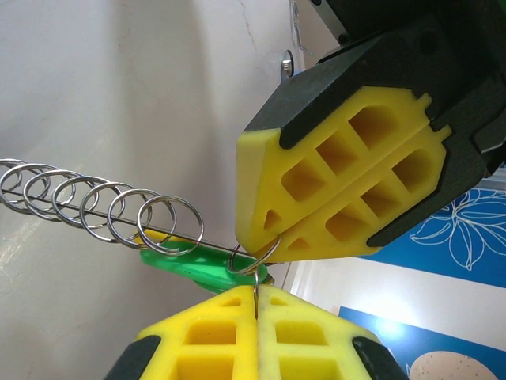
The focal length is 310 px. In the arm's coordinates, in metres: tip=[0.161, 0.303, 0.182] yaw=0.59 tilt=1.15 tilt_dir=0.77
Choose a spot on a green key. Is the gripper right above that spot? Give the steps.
Green key: pixel (198, 265)
Where the gripper would land: (202, 285)
Error right in the picture: about 0.005 m
Error up in the picture: about 0.004 m
Picture right, in the arm's axes = (cos(yaw), sin(yaw)) = (cos(0.59), sin(0.59)) = (0.831, 0.556)
Picture up, in the arm's axes = (-sin(yaw), cos(yaw)) = (-0.556, 0.831)
Move = error right * picture right + error up * picture up = 0.005 * (0.831, 0.556) + 0.004 * (-0.556, 0.831) = (0.002, 0.006) m
Goal = tip + move = (0.161, 0.303) + (0.002, 0.006) = (0.163, 0.309) m
Length of the move = sqrt(0.002^2 + 0.006^2) = 0.006 m
Lined up (within 0.02 m)? 0.006 < 0.02, so yes
